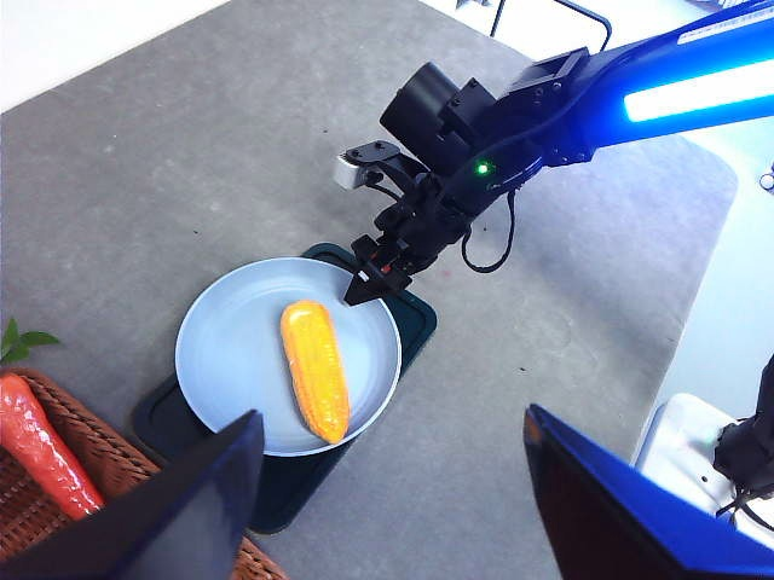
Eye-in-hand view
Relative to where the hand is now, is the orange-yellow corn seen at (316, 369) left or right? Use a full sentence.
Relative to the gripper, the orange-yellow corn seen at (316, 369) is on the left.
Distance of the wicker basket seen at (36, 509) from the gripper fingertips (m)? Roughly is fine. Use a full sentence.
From the end effector fingertips to the wicker basket seen at (36, 509) it is 0.42 m.
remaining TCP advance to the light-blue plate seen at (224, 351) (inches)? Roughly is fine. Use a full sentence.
The remaining forward travel before the fingers are even with the light-blue plate seen at (224, 351) is 14 in.
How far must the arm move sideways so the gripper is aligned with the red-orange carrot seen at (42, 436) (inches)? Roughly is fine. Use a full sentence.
The off-center distance of the red-orange carrot seen at (42, 436) from the gripper centerline is 10 in to the left.
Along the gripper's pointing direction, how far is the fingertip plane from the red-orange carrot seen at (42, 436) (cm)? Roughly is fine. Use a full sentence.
Only counting the approach direction, the red-orange carrot seen at (42, 436) is forward of the fingertip plane by 23 cm.
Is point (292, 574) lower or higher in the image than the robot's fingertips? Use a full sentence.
In the image, point (292, 574) appears lower than the robot's fingertips.
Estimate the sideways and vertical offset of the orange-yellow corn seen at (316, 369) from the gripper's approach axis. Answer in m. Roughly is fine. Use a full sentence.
Move the gripper 0.07 m to the left and 0.16 m down.
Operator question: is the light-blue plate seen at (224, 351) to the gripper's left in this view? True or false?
True
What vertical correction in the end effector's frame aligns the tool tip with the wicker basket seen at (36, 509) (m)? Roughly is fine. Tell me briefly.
It's 0.23 m down in the gripper's frame.
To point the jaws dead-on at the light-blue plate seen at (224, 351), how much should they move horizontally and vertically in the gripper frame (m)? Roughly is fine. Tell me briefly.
It's 0.16 m to the left and 0.17 m down.
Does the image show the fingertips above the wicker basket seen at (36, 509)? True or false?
True.
